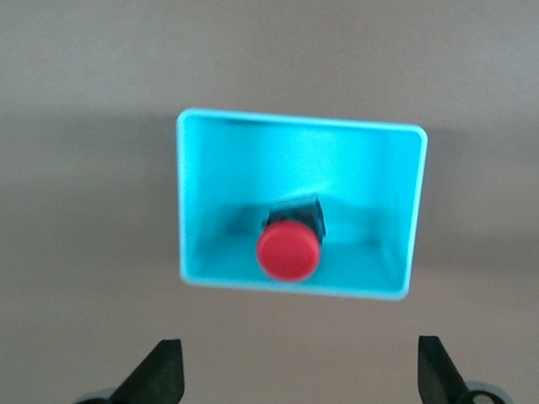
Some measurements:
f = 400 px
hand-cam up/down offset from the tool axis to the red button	2.4 cm up
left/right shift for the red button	1.3 cm left
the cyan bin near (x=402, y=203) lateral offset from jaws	5.9 cm right
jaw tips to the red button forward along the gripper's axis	7.0 cm
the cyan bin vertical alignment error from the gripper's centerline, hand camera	4.9 cm up
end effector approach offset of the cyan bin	10.0 cm
